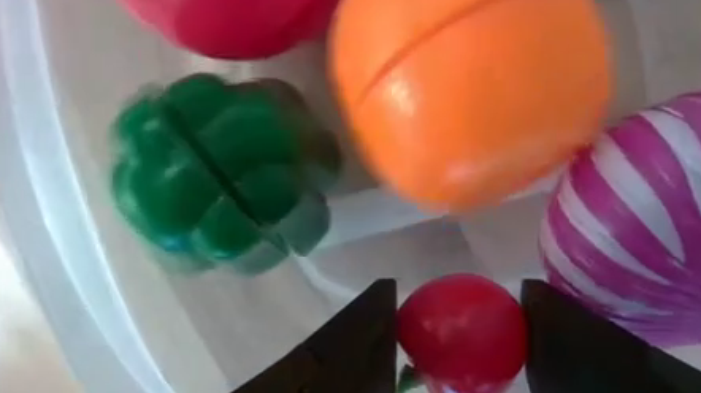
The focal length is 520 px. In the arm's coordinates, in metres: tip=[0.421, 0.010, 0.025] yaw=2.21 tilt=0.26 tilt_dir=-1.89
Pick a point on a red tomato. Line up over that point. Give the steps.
Red tomato: at (460, 322)
Where the gripper would land: (468, 306)
Offset right in the image ≈ 0.000 m
Offset up in the image ≈ 0.003 m
Image right, in the arm's axes = (cos(yaw), sin(yaw)) = (cos(2.21), sin(2.21)) = (-0.597, 0.803)
Image up, in the arm's axes = (-sin(yaw), cos(yaw)) = (-0.803, -0.597)
Move = offset right × image right + offset up × image up = 0.000 × (-0.597, 0.803) + 0.003 × (-0.803, -0.597) = (-0.002, -0.002) m
New position = tip + move = (0.421, 0.010) + (-0.002, -0.002) = (0.419, 0.008) m
Distance to move = √((-0.002)² + (-0.002)²) = 0.003 m
Lined up already (within 0.02 m)? 0.003 < 0.02, so yes
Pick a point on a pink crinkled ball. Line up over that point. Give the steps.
Pink crinkled ball: at (687, 221)
Where the gripper would land: (468, 306)
Offset right in the image ≈ 0.038 m
Offset up in the image ≈ 0.022 m
Image right, in the arm's axes = (cos(yaw), sin(yaw)) = (cos(2.21), sin(2.21)) = (-0.597, 0.803)
Image up, in the arm's axes = (-sin(yaw), cos(yaw)) = (-0.803, -0.597)
Move = offset right × image right + offset up × image up = 0.038 × (-0.597, 0.803) + 0.022 × (-0.803, -0.597) = (-0.040, 0.017) m
New position = tip + move = (0.421, 0.010) + (-0.040, 0.017) = (0.381, 0.027) m
Distance to move = √((-0.040)² + 0.017²) = 0.043 m
Lined up already (within 0.02 m)? 0.043 ≥ 0.02, so no
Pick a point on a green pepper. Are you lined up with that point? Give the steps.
Green pepper: at (229, 154)
Where the gripper would land: (468, 306)
Offset right in the image ≈ -0.046 m
Offset up in the image ≈ 0.033 m
Image right, in the arm's axes = (cos(yaw), sin(yaw)) = (cos(2.21), sin(2.21)) = (-0.597, 0.803)
Image up, in the arm's axes = (-sin(yaw), cos(yaw)) = (-0.803, -0.597)
Move = offset right × image right + offset up × image up = -0.046 × (-0.597, 0.803) + 0.033 × (-0.803, -0.597) = (0.001, -0.057) m
New position = tip + move = (0.421, 0.010) + (0.001, -0.057) = (0.422, -0.047) m
Distance to move = √(0.001² + (-0.057)²) = 0.057 m
Lined up (within 0.02 m)? 0.057 ≥ 0.02, so no
